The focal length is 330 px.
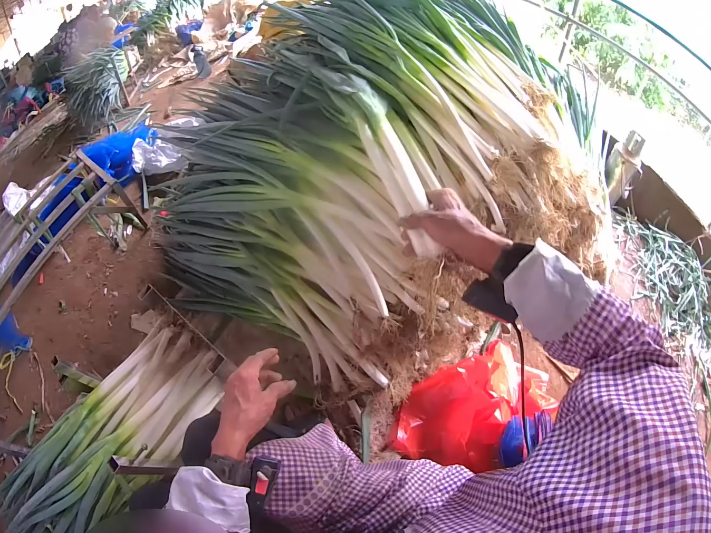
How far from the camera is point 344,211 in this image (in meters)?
0.720

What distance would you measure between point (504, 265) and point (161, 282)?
117.1 centimetres

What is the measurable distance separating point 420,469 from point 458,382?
391 mm

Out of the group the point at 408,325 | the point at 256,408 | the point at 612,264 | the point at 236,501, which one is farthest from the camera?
the point at 612,264

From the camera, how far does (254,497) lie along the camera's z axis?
30.9 centimetres

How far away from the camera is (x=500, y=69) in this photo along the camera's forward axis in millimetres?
707

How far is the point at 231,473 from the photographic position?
1.014ft

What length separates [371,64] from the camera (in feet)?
2.299

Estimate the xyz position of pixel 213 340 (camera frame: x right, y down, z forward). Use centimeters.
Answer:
(-44.9, 23.3, 94.1)

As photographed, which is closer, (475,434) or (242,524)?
(242,524)

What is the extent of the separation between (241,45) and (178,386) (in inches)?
96.46

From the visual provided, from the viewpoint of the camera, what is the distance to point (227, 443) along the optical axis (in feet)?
1.076

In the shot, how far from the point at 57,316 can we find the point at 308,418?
48.27 inches

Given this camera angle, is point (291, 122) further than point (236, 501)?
Yes

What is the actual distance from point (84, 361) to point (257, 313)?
761mm

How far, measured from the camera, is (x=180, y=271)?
1058mm

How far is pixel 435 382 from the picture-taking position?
2.661 ft

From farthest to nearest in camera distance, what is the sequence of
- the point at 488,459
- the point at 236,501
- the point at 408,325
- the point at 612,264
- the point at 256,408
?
1. the point at 612,264
2. the point at 488,459
3. the point at 408,325
4. the point at 256,408
5. the point at 236,501

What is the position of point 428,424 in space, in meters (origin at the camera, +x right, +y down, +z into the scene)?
(0.204, 0.440, 0.811)

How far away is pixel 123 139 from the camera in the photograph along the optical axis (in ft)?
4.786

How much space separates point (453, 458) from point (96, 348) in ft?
4.254

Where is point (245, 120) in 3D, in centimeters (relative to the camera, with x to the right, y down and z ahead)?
(-29.2, -39.4, 77.3)

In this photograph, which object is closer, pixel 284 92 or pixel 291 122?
pixel 291 122
